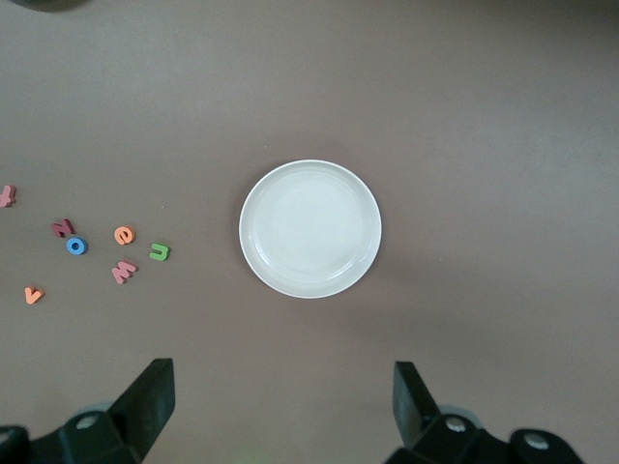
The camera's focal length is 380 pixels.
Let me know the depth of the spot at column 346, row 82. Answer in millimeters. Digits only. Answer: 505
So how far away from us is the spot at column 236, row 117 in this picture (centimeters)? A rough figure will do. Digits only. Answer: 51
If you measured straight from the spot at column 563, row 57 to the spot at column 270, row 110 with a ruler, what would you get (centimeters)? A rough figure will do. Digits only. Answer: 41
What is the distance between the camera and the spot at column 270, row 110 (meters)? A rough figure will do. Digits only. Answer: 0.51
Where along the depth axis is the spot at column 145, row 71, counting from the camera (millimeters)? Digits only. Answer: 497
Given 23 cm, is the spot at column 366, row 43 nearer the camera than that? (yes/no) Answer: No.
